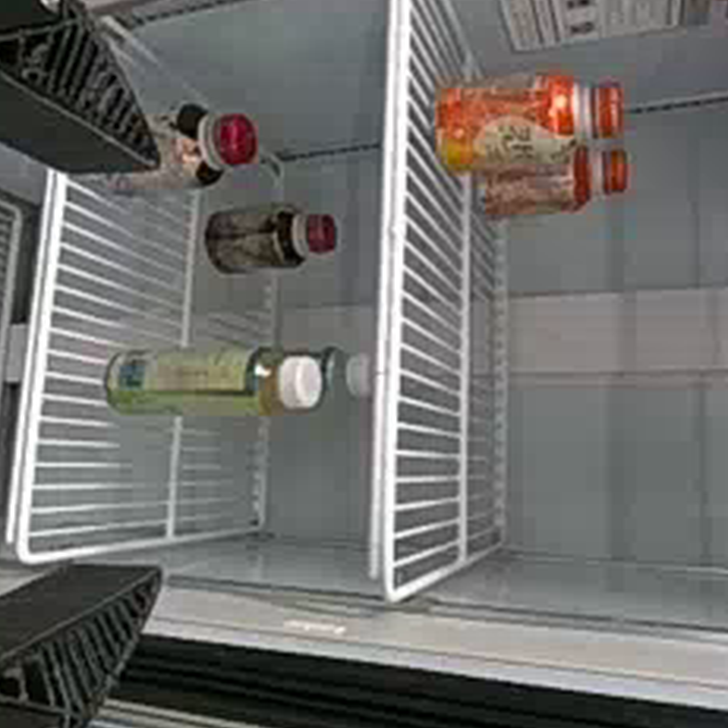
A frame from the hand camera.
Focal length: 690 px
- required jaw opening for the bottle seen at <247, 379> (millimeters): 50
